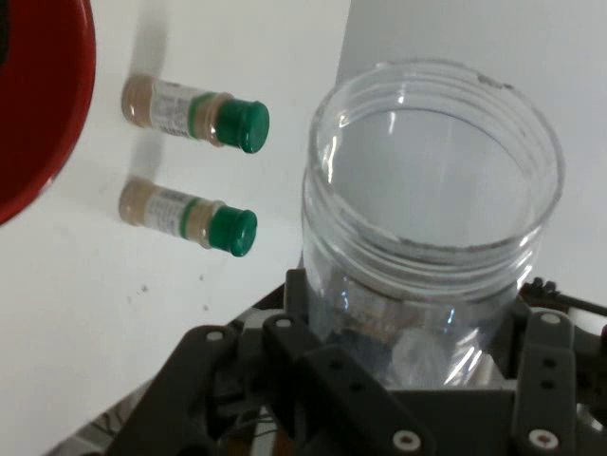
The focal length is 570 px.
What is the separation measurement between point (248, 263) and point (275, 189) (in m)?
0.098

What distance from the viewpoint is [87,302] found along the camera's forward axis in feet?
1.433

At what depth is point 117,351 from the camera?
0.492m

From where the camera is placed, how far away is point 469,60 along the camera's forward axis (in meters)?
0.977

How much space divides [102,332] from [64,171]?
150 millimetres

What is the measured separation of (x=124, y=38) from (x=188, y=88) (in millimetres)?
53

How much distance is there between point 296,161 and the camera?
751 mm

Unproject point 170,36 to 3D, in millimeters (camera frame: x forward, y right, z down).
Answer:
(441, -102, -146)

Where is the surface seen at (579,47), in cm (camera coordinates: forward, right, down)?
(90.6, 43.1, -28.0)

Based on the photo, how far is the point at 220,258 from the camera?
2.050ft

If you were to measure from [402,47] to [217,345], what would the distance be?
37.90 inches

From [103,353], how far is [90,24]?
286 mm

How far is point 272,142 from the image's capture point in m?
0.667

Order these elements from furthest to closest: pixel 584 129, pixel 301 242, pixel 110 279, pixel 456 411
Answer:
pixel 584 129 → pixel 301 242 → pixel 110 279 → pixel 456 411

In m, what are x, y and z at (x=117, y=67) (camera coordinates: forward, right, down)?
(0.397, -0.128, -0.109)

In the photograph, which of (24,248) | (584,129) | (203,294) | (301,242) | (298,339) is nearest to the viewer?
(298,339)

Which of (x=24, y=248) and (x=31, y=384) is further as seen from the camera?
(x=31, y=384)

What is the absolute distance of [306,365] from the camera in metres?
0.116

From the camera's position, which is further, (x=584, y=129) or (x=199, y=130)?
(x=584, y=129)

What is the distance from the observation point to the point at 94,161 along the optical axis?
0.400 metres

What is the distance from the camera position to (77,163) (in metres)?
0.386

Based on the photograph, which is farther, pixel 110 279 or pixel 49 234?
pixel 110 279

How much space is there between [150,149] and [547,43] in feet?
2.389
